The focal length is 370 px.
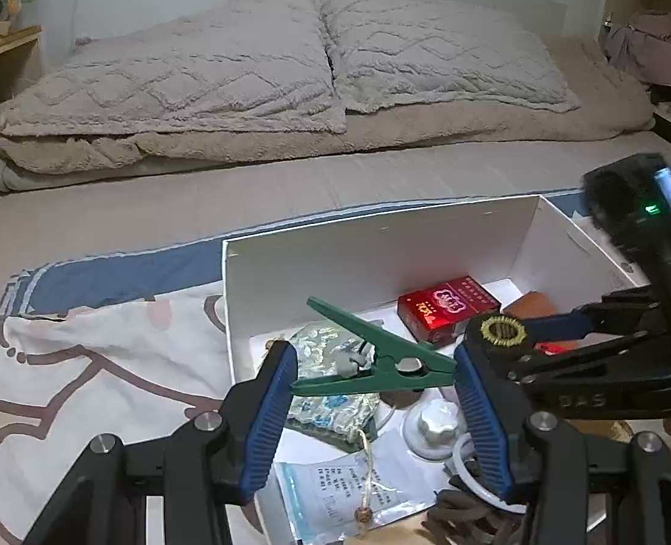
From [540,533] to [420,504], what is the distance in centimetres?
19.4

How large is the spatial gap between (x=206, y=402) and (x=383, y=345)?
235 mm

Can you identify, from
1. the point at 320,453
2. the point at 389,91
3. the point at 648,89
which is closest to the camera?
the point at 320,453

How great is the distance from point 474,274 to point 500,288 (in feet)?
0.138

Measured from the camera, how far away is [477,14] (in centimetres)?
76.9

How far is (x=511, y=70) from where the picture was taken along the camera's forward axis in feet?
2.379

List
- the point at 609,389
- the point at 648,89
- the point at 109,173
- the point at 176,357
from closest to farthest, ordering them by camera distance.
the point at 609,389
the point at 176,357
the point at 109,173
the point at 648,89

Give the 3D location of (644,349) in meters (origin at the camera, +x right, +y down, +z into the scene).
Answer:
(0.126, 0.034, 0.112)

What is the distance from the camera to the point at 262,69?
0.608 m

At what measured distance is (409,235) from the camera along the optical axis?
1.028 ft

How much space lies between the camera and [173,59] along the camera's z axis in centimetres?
58.3

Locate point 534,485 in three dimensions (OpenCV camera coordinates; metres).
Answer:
(0.039, 0.045, 0.060)

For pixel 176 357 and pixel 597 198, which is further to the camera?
pixel 176 357

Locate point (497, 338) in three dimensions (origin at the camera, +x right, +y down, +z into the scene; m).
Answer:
(0.101, 0.042, 0.216)

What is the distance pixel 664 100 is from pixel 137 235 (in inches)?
64.91

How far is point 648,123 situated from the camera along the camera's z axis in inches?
34.30

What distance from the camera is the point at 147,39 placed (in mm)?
621

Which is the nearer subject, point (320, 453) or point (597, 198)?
point (597, 198)

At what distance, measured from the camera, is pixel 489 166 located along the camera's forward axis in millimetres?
650

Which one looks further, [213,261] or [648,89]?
[648,89]

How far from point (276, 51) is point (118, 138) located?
341mm

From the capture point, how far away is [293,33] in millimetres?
662

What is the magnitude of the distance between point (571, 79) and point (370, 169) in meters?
0.787
